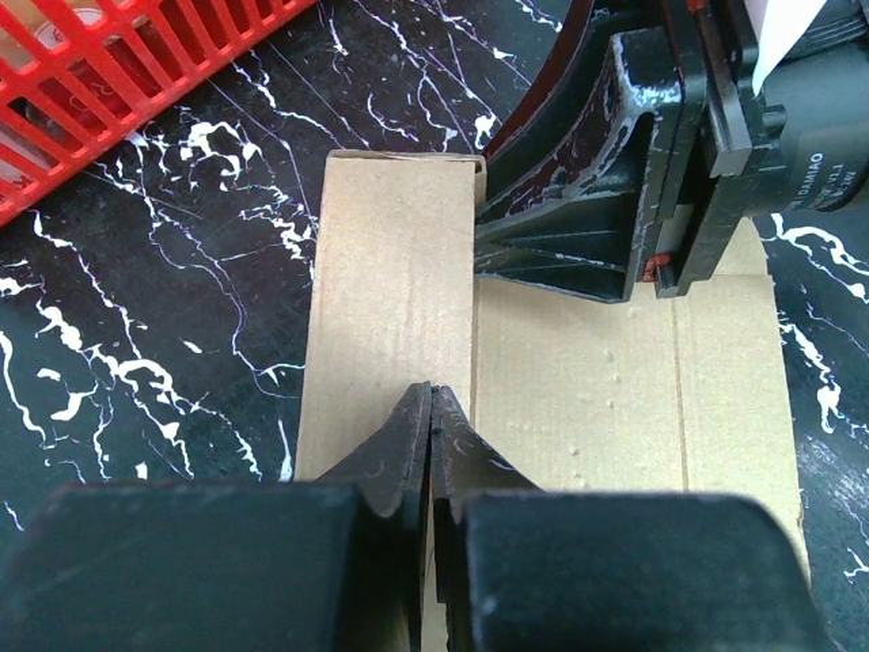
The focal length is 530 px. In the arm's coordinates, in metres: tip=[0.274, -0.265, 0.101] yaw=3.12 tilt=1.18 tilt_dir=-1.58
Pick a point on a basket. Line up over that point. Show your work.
Basket: pixel (91, 68)
Spot straight below the gripper: (436, 436)
Gap right in the picture: about -0.159 m
Gap up in the picture: about 0.159 m
Picture right, in the arm's axes = (cos(yaw), sin(yaw)) = (cos(3.12), sin(3.12)) = (-1.000, 0.022)
Picture up, in the arm's axes = (-sin(yaw), cos(yaw)) = (-0.022, -1.000)
Move = gap right * picture right + gap up * picture up = -0.159 * (-1.000, 0.022) + 0.159 * (-0.022, -1.000) = (0.156, -0.162) m
New position = tip + move = (0.274, -0.265) + (0.156, -0.162) = (0.430, -0.427) m
Distance to move = sqrt(0.156^2 + (-0.162)^2) = 0.225 m
Lined up before moving (within 0.02 m)? 0.225 >= 0.02, so no
